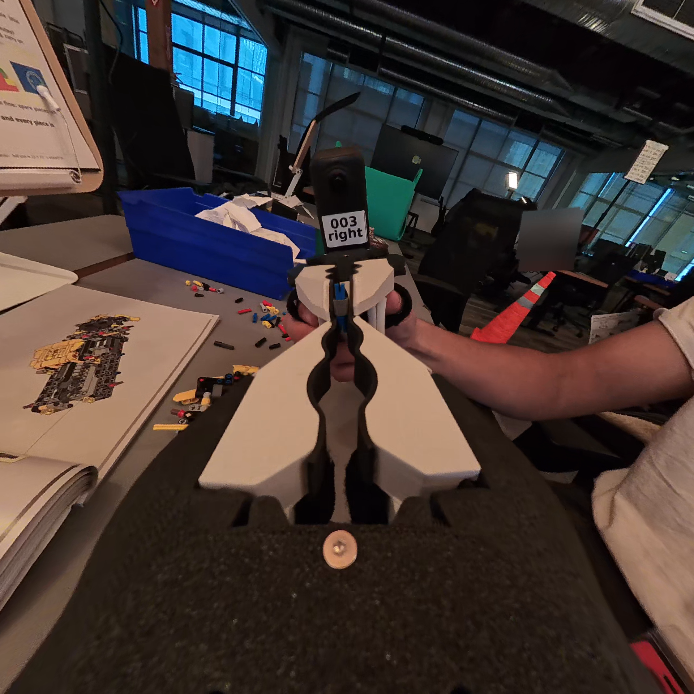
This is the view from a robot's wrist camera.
The distance from the surface at x=654, y=441 to the surface at x=115, y=427 is 527 mm.
From where the picture was taken, the surface at x=115, y=427 is about 239 mm away.
The estimated depth of the surface at x=689, y=46 from the camera is 2513 mm.
From where the picture was taken, the surface at x=654, y=441 is about 313 mm away.
The camera is separated from the surface at x=637, y=467 by 319 mm.
The surface at x=538, y=608 is at a depth of 43 mm.
